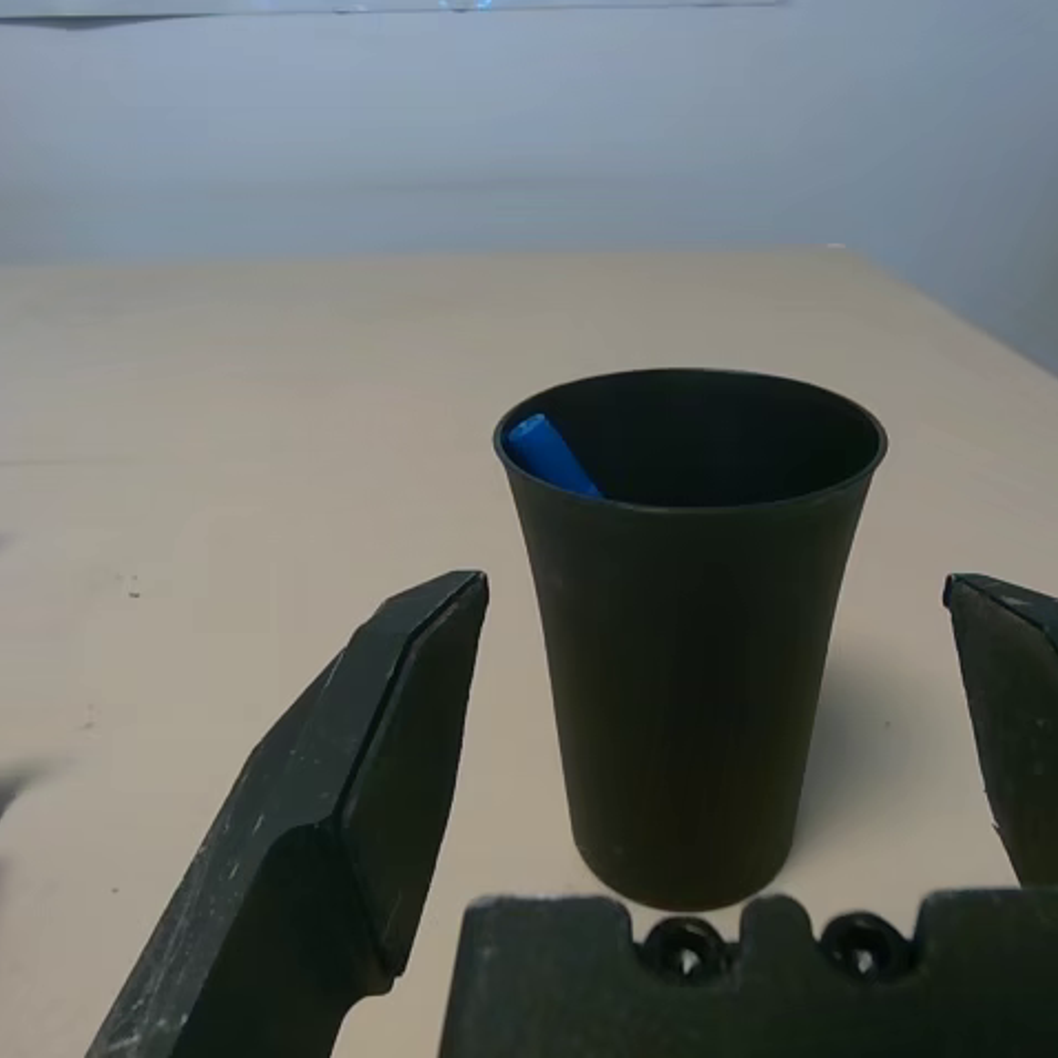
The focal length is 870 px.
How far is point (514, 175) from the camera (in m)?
1.27
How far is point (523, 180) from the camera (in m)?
1.27
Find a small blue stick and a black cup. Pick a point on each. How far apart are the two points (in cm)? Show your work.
Small blue stick: at (552, 461), depth ~ 18.3 cm
Black cup: at (689, 625), depth ~ 16.8 cm
Offset across the image ~ 4.3 cm
Depth offset = 18.3 - 16.8 = 1.5 cm
Distance = sqrt(offset across the image**2 + depth offset**2) = sqrt(4.3**2 + 1.5**2) = 4.6 cm
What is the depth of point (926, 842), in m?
0.23
